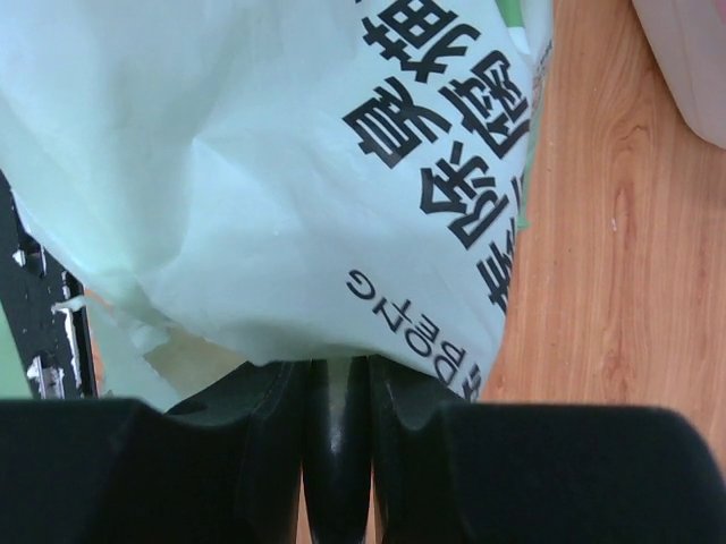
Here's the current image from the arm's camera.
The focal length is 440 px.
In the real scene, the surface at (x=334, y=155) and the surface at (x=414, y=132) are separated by 24 mm, point to point.
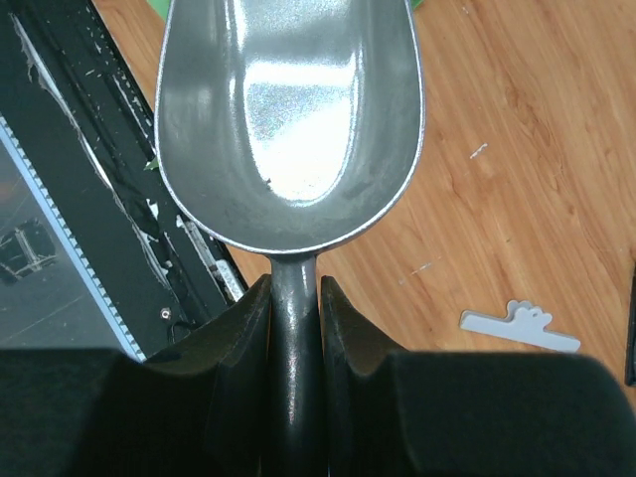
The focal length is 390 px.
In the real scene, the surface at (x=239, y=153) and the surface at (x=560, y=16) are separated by 486 mm, point to point.
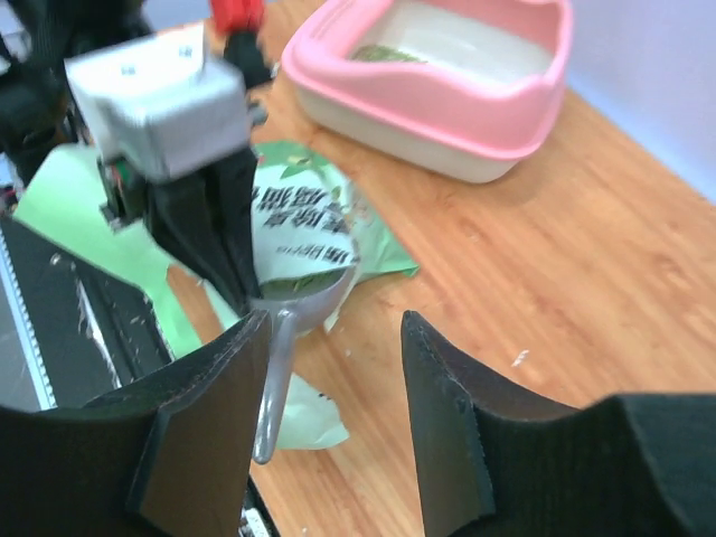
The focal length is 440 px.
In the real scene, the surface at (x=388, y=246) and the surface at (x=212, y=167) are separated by 304 mm, point to point.
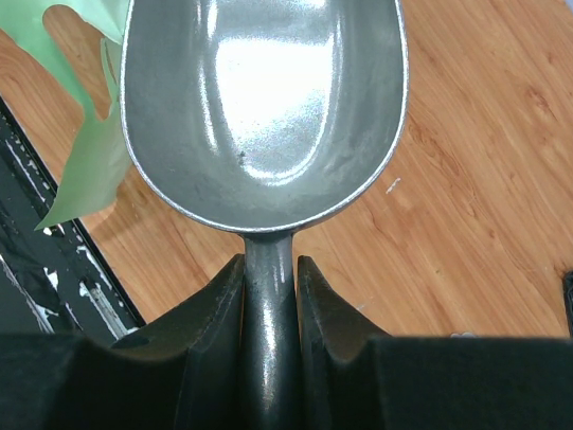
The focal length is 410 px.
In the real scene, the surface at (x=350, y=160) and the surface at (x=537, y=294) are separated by 461 mm, point to point.
